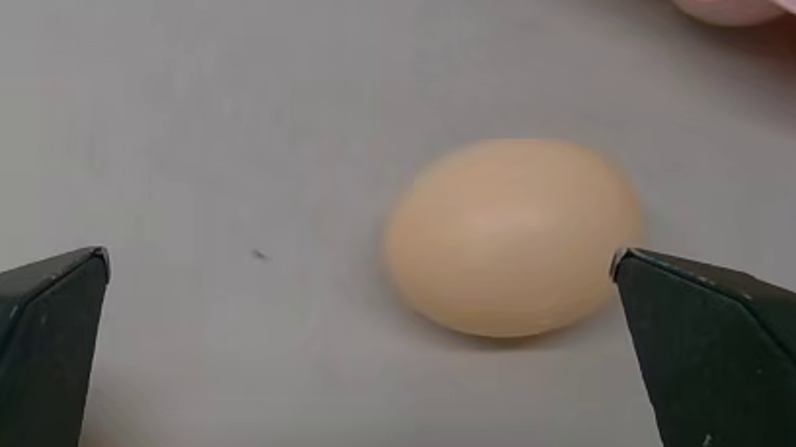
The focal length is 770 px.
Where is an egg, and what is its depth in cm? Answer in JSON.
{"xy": [504, 237], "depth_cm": 14.0}
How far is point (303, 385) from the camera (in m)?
0.16
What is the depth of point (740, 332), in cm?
7.6
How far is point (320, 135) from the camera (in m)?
0.19
